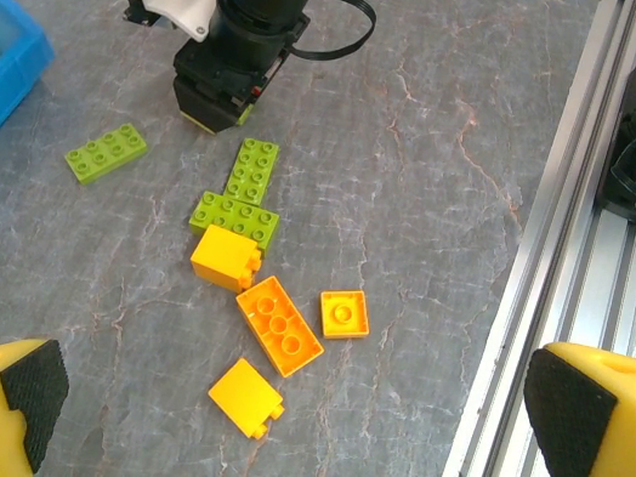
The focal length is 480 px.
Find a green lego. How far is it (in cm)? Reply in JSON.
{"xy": [119, 146], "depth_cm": 41.3}
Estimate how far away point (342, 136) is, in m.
0.445
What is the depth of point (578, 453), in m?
0.078
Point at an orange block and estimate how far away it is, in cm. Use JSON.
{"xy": [284, 334], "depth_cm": 32.9}
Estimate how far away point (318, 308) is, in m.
0.356
